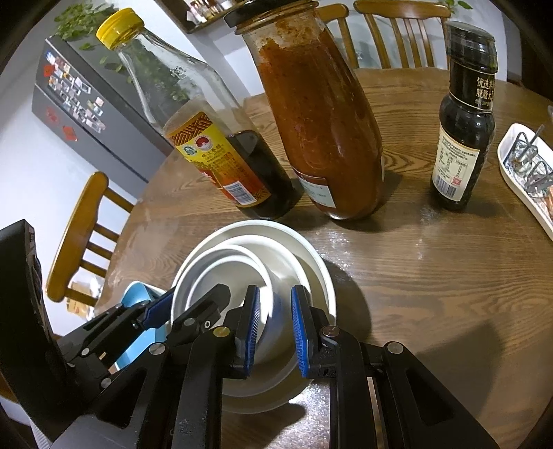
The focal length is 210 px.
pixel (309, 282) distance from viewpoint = 12 cm
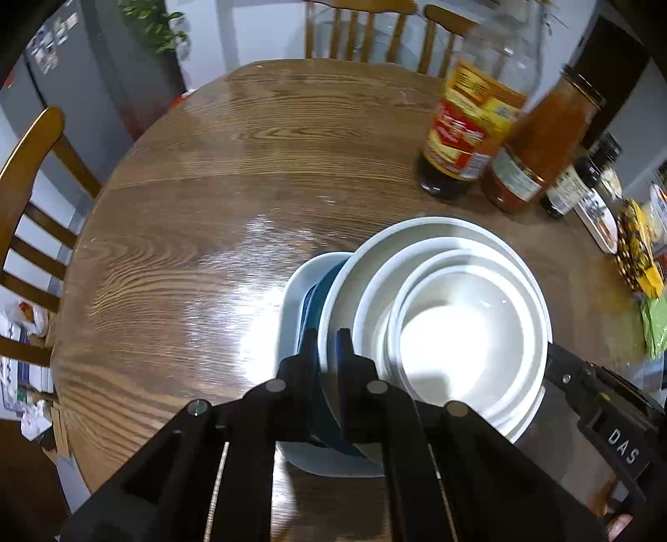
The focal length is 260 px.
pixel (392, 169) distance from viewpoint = 25 cm
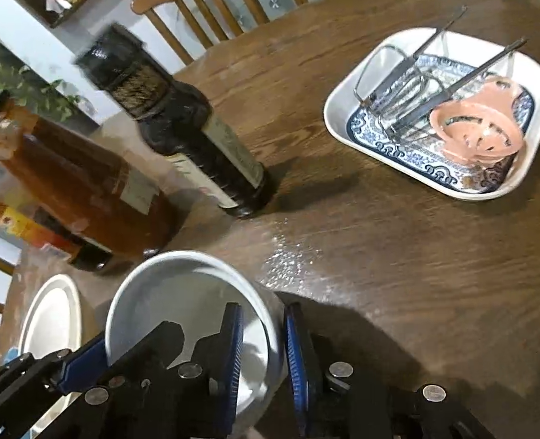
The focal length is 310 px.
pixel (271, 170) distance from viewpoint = 24 cm
